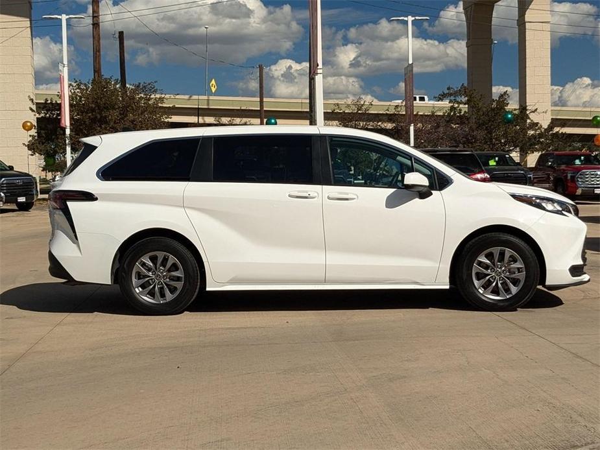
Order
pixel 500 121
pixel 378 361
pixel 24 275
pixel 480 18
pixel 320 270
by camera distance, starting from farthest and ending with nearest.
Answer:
pixel 480 18
pixel 500 121
pixel 24 275
pixel 320 270
pixel 378 361

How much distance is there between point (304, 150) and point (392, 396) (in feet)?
10.5

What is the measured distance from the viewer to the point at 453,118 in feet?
119

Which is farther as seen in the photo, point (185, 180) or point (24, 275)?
point (24, 275)

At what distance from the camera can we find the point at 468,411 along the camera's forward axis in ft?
15.2

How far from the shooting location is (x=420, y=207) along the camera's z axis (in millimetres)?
7281

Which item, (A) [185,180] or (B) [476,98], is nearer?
(A) [185,180]

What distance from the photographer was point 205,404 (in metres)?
4.85

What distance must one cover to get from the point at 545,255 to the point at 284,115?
55.8 meters

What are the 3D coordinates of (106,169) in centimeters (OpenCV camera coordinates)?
(-203, -58, 748)

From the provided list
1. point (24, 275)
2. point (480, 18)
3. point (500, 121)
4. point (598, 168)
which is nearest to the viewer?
point (24, 275)

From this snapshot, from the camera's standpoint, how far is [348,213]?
23.8 feet

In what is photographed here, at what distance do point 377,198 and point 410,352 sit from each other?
185cm

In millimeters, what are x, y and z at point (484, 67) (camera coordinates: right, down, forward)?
(11469, -9793, 44250)

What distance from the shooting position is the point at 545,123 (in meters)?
41.5

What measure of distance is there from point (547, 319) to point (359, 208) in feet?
7.24

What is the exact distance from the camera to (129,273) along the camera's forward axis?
7.39 m

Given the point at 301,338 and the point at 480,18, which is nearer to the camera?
the point at 301,338

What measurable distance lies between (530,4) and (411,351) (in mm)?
37562

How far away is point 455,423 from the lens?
175 inches

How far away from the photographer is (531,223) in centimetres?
725

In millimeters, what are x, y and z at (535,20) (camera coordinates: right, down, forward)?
(13044, -11338, 39375)

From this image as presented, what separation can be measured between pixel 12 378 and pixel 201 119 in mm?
58207
